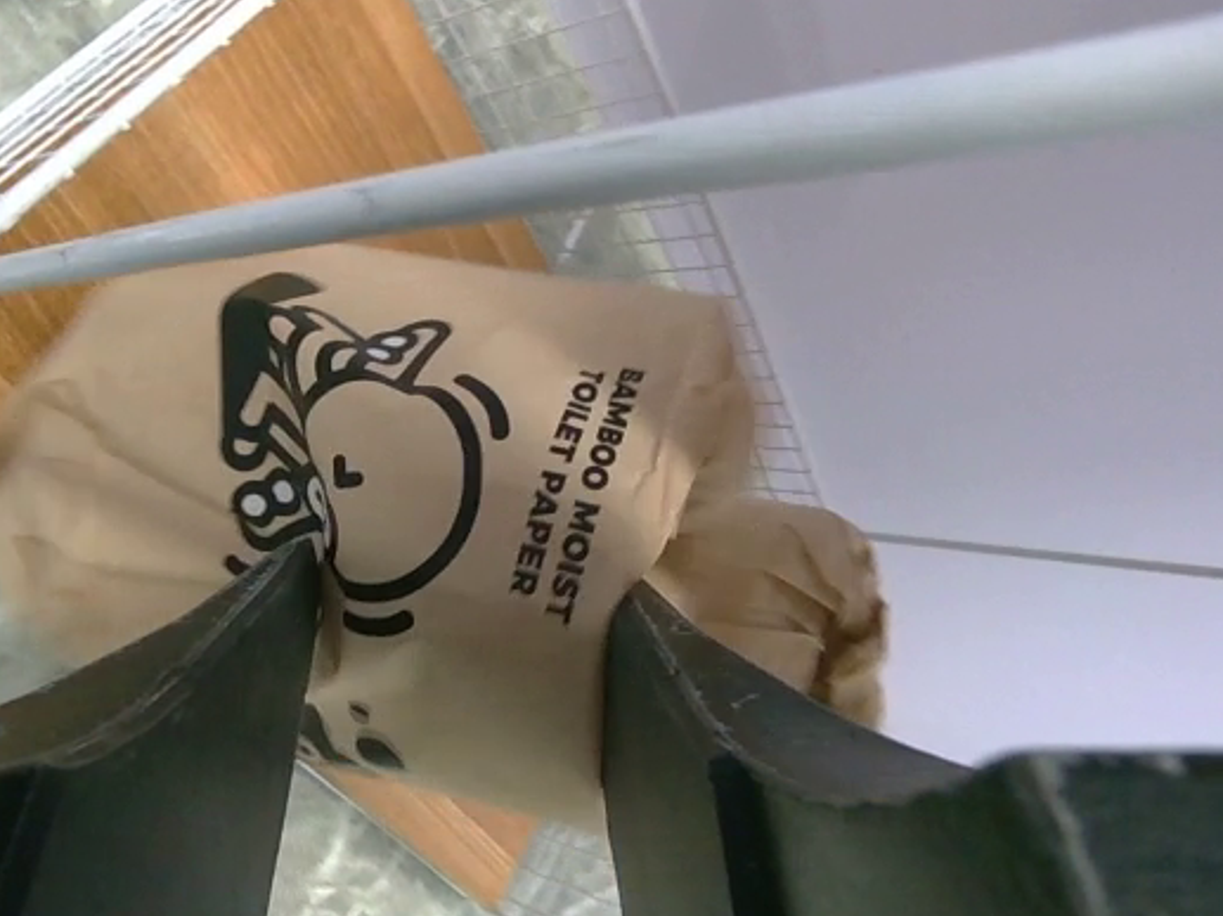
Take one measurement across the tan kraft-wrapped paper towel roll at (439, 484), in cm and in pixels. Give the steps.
Actual span ~ 8.2 cm
Edge pixels: (400, 774), (469, 270)
Apparent span = sqrt((469 - 400)**2 + (774 - 270)**2) = 509 px
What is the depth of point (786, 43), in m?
0.333
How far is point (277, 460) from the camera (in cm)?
14.6
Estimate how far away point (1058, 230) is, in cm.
30.6
